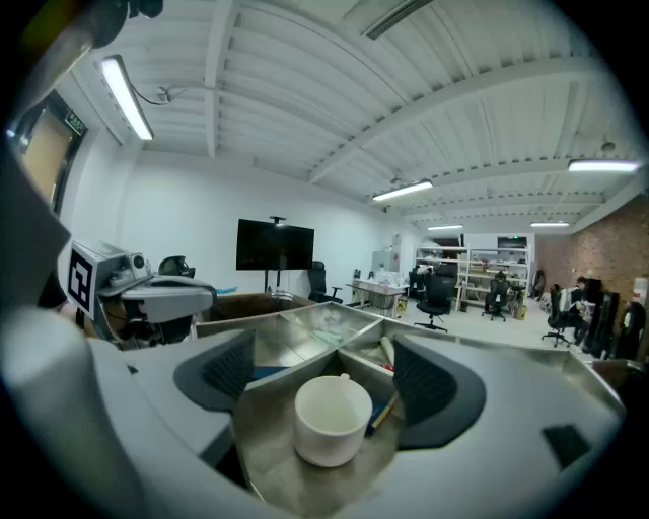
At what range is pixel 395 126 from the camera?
52.04 inches

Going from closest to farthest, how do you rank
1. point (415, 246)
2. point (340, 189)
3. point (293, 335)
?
point (293, 335) → point (340, 189) → point (415, 246)

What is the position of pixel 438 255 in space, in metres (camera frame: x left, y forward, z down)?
(-4.603, 5.262, -0.138)

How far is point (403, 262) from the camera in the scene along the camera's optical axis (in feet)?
16.709

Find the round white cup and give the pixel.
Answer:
(332,421)

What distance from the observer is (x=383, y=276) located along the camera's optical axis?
3.135 m

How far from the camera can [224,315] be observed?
23.47 inches

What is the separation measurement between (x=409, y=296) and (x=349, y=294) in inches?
103.56

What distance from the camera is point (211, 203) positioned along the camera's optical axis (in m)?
2.270

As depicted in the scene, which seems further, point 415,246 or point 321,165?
point 415,246

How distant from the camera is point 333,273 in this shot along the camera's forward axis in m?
3.594

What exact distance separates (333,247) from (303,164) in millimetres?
1904

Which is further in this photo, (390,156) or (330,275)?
(330,275)

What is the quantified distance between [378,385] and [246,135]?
2.930 m

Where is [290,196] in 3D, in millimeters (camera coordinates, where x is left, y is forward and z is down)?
(672, 3009, -1314)

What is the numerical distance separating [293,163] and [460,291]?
6.118 m

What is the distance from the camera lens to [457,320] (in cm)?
288.3

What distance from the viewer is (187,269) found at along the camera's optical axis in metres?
1.253
